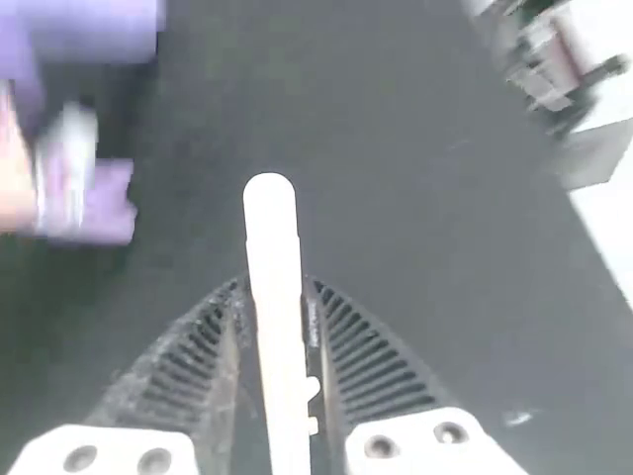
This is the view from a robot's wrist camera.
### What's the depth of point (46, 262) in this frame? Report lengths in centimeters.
I'd say 20.3 cm.

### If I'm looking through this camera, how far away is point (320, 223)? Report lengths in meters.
Its depth is about 0.264 m.

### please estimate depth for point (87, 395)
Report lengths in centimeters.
About 20.4 cm.

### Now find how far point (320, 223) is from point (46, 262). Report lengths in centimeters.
Around 14.0 cm, point to point.

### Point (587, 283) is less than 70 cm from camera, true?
Yes.

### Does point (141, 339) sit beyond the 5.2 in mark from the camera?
Yes.

